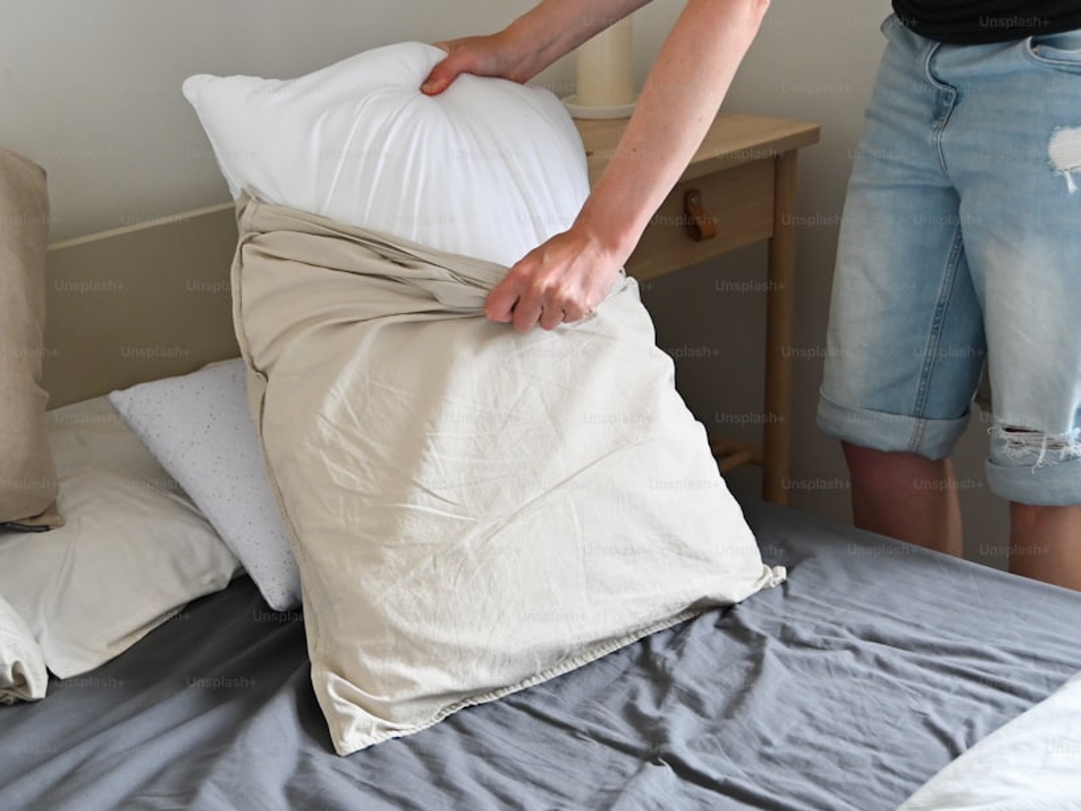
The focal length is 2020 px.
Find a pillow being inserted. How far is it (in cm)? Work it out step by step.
Pixel: (401, 149)
Opposite edges: (186, 98), (587, 185)
Size in pixels = √((587 − 186)² + (185 − 98)²) = 410 px
True size ≈ 42.8 cm
Distance from the camera = focal length × true size ÷ size in pixels = 2020 × 42.8 ÷ 410 = 210.9 cm
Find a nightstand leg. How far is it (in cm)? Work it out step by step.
Pixel: (779, 330)
Opposite edges: (776, 502), (789, 151)
Size in pixels = √((789 − 776)² + (502 − 151)²) = 351 px
True size ≈ 46.3 cm
Distance from the camera = focal length × true size ÷ size in pixels = 2020 × 46.3 ÷ 351 = 266.5 cm
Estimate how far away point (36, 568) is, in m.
2.062
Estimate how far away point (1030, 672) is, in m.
1.862
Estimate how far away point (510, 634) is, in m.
1.883
